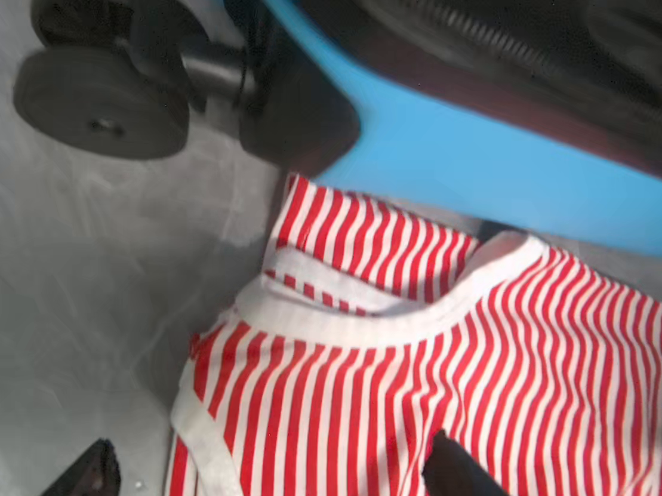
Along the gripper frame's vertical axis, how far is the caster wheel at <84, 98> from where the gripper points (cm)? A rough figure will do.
up: 7 cm

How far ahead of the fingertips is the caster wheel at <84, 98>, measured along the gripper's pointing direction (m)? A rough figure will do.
0.07 m

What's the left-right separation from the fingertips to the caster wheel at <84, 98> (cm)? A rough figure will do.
left: 6 cm

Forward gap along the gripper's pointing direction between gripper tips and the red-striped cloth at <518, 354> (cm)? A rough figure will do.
10 cm

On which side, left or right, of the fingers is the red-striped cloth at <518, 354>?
right

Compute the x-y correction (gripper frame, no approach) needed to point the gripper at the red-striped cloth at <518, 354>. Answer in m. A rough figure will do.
right: 0.12 m and down: 0.06 m

